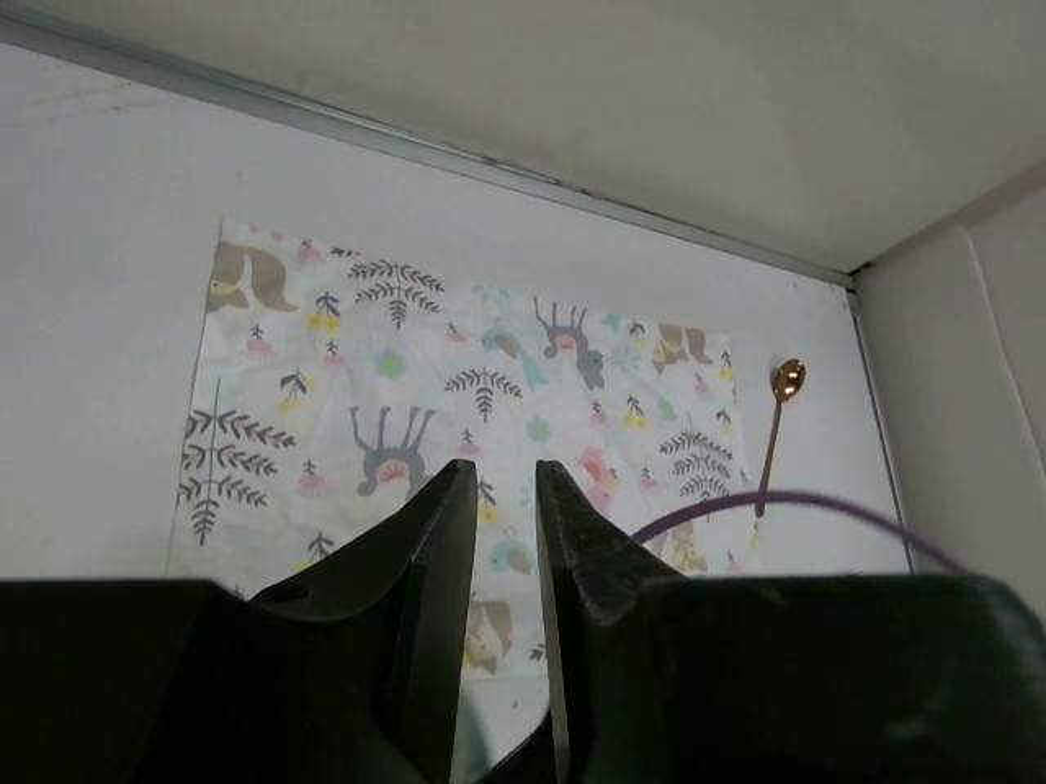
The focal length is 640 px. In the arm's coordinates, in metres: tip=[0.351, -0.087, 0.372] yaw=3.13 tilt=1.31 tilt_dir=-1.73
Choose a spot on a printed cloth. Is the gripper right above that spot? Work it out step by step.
Printed cloth: pixel (353, 371)
Going straight down, the gripper lands at: (275, 594)
Offset right in the picture ~ 0.036 m
Offset up in the picture ~ 0.173 m
Picture right, in the arm's axes = (cos(yaw), sin(yaw)) = (cos(3.13), sin(3.13)) = (-1.000, 0.012)
Picture up, in the arm's axes = (-sin(yaw), cos(yaw)) = (-0.012, -1.000)
Move = offset right * picture right + offset up * picture up = 0.036 * (-1.000, 0.012) + 0.173 * (-0.012, -1.000) = (-0.038, -0.173) m
Target = tip + move = (0.351, -0.087) + (-0.038, -0.173) = (0.313, -0.260) m
Length of the move = sqrt((-0.038)**2 + (-0.173)**2) = 0.177 m
Lined up (within 0.02 m)? 0.177 >= 0.02, so no
